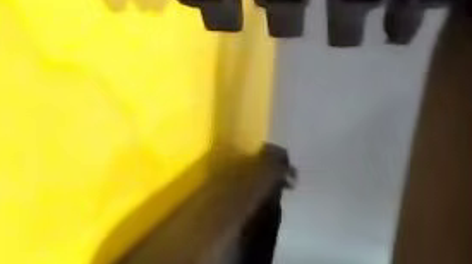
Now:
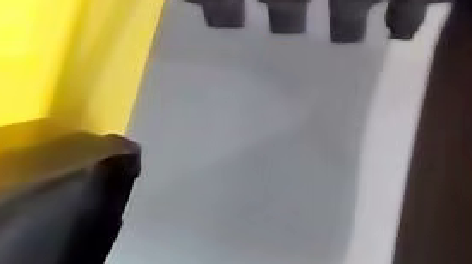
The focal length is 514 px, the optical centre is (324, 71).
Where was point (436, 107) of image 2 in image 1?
on the gripper
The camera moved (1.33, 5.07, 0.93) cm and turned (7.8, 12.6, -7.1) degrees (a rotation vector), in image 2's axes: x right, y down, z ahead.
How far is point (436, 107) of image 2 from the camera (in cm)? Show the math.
Same point in image 1: it moves with the camera, so can't triangulate
Depth ≈ 6.1 cm
